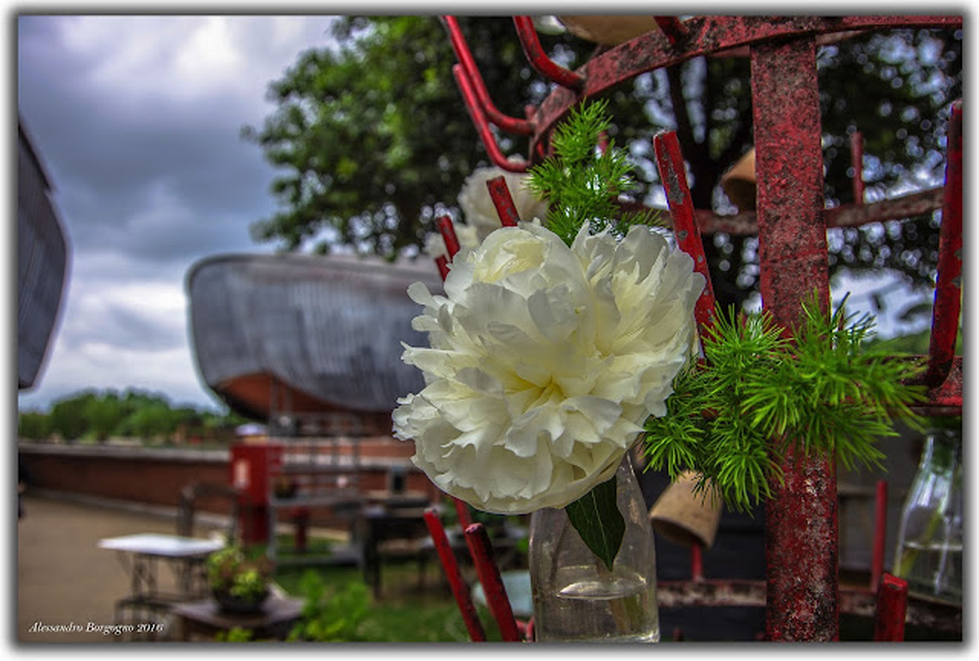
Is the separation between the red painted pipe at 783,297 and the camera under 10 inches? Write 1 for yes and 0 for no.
0
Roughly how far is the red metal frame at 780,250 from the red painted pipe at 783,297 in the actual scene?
1.1 inches
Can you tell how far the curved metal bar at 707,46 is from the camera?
28.8 inches
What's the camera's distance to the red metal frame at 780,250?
27.8 inches
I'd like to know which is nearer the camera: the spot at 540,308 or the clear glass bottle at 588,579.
the spot at 540,308
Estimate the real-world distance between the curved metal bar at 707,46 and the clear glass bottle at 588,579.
12.4 inches
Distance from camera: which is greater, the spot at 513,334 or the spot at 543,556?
the spot at 543,556
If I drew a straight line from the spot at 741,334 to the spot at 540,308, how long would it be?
4.7 inches
